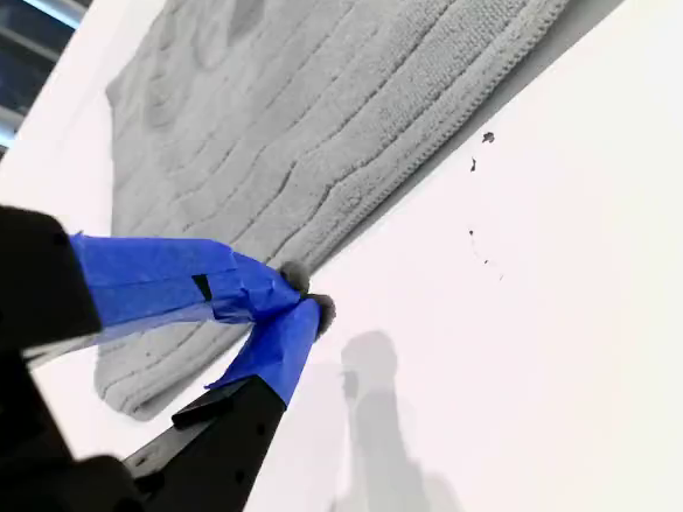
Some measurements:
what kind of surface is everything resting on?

a plain white surface

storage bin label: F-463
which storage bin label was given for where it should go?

it should go in the bin labelled F-463.

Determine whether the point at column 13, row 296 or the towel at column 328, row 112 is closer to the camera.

point at column 13, row 296

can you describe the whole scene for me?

a folded grey towel with ribbed lines lies on a white surface, with a few small dark marks nearby. a black gripper with blue tape around its fingers reaches in from the lower left, and a soft shadow falls on the surface. something dark with light streaks shows in the top left corner.

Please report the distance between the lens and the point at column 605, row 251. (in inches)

4.6

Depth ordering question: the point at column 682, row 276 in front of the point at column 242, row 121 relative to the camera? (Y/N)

Y

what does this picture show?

a gripper with blue-taped fingers is over the edge of a folded grey towel on a white surface.

